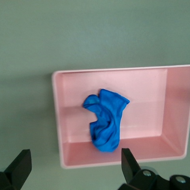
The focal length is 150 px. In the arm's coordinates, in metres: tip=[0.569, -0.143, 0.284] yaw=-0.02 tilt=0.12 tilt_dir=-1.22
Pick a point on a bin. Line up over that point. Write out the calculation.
Bin: pixel (180, 103)
Spot straight below the gripper: (77, 94)
Gap right in the image ≈ 0.266 m
Gap up in the image ≈ -0.016 m
Image right, in the arm's axes = (cos(yaw), sin(yaw)) = (cos(-0.02), sin(-0.02)) = (1.000, -0.020)
Image up, in the arm's axes = (-sin(yaw), cos(yaw)) = (0.020, 1.000)
Move = gap right × image right + gap up × image up = 0.266 × (1.000, -0.020) + (-0.016) × (0.020, 1.000) = (0.266, -0.021) m
Goal = tip + move = (0.569, -0.143) + (0.266, -0.021) = (0.835, -0.164) m
Distance to move = √(0.266² + (-0.021)²) = 0.267 m
Lined up to begin with (within 0.02 m)? 0.267 ≥ 0.02, so no
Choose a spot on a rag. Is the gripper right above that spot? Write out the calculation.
Rag: pixel (106, 123)
Spot straight below the gripper: (77, 94)
Gap right in the image ≈ 0.079 m
Gap up in the image ≈ -0.076 m
Image right, in the arm's axes = (cos(yaw), sin(yaw)) = (cos(-0.02), sin(-0.02)) = (1.000, -0.020)
Image up, in the arm's axes = (-sin(yaw), cos(yaw)) = (0.020, 1.000)
Move = gap right × image right + gap up × image up = 0.079 × (1.000, -0.020) + (-0.076) × (0.020, 1.000) = (0.077, -0.078) m
Goal = tip + move = (0.569, -0.143) + (0.077, -0.078) = (0.646, -0.221) m
Distance to move = √(0.077² + (-0.078)²) = 0.110 m
Lined up (within 0.02 m)? 0.110 ≥ 0.02, so no
